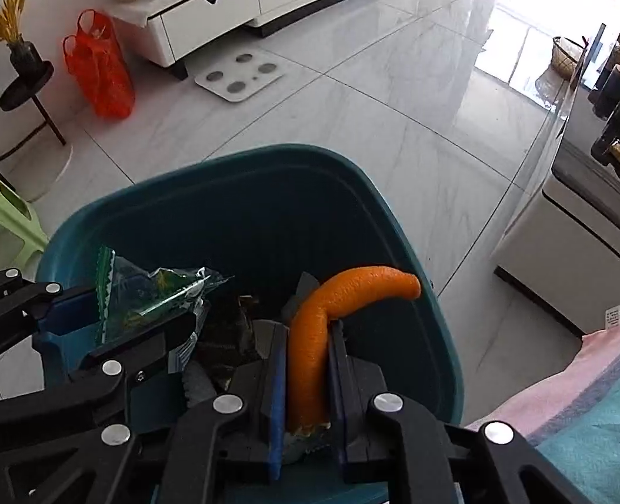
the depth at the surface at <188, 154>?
The camera is 108.8 cm from the surface at <188, 154>.
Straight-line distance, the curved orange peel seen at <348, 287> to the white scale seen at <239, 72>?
Just about 141.2 cm.
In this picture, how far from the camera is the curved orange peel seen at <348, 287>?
11.6 cm.
